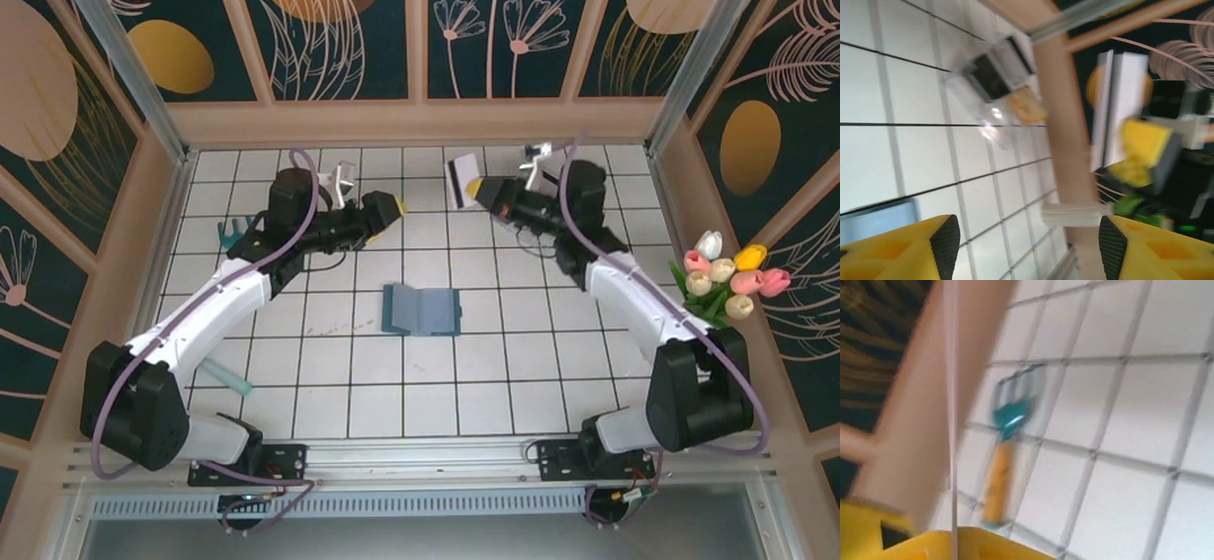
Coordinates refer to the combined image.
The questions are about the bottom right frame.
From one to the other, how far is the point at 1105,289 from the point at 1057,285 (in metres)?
0.113

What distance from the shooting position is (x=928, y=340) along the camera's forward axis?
808 mm

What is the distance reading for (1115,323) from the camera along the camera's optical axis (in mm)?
556

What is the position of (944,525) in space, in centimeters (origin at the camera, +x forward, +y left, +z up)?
(74.5, 12.3, -15.4)

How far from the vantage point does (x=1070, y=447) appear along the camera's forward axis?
1.799 ft

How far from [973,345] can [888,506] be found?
30.1cm

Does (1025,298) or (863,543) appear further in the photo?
(1025,298)

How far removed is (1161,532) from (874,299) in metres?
0.557

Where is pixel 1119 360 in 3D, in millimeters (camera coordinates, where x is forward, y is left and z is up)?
(530, -93, 62)

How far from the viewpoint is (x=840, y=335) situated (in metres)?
0.739

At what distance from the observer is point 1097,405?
1.756 feet

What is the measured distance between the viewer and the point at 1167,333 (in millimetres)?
487

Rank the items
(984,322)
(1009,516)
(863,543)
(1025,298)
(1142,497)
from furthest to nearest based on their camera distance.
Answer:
1. (984,322)
2. (1025,298)
3. (1009,516)
4. (1142,497)
5. (863,543)

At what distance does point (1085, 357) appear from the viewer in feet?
1.906

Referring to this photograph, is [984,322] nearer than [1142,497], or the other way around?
[1142,497]

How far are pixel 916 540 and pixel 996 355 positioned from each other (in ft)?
2.279

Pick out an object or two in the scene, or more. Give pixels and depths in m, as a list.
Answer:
- orange handle [1005,443]: 0.630 m

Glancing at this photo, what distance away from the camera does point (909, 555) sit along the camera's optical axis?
3.13 inches
